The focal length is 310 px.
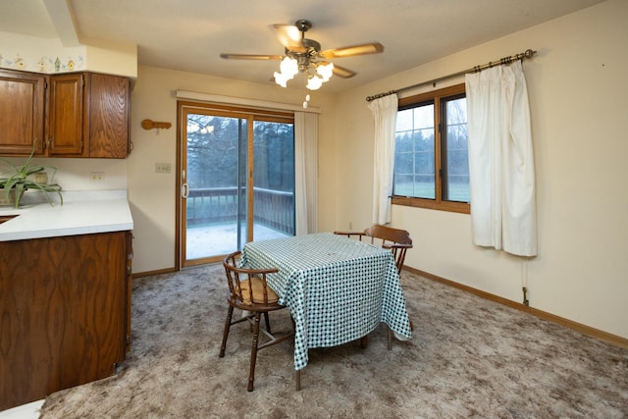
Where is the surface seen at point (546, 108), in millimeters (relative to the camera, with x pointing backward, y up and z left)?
(-2631, 849, -1949)

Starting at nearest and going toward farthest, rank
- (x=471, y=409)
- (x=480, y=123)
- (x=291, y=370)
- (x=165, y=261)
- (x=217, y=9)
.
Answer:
(x=471, y=409) < (x=291, y=370) < (x=217, y=9) < (x=480, y=123) < (x=165, y=261)

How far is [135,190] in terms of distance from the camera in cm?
363

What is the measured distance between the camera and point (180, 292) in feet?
10.6

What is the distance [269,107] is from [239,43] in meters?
1.35

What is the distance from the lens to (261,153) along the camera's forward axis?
14.7ft

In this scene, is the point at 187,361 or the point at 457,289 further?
the point at 457,289

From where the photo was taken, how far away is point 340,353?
2.13 metres

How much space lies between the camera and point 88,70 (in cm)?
280

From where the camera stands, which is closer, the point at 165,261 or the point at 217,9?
the point at 217,9

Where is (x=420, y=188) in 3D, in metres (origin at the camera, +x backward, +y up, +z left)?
(-3.82, 0.25, -1.30)

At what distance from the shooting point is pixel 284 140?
4.71 meters

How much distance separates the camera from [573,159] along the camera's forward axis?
8.19 feet

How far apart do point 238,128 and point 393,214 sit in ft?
7.86

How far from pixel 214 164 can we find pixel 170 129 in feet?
2.18

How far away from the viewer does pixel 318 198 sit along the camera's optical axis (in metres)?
5.02

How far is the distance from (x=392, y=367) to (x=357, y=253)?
0.75 meters

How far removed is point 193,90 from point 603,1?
3972 millimetres

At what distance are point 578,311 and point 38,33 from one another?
5.02m

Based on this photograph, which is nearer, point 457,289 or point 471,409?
point 471,409

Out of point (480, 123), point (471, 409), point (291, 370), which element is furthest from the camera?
point (480, 123)

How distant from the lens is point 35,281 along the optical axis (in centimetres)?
168

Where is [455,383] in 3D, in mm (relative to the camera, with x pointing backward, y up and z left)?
(-1841, -1021, -833)
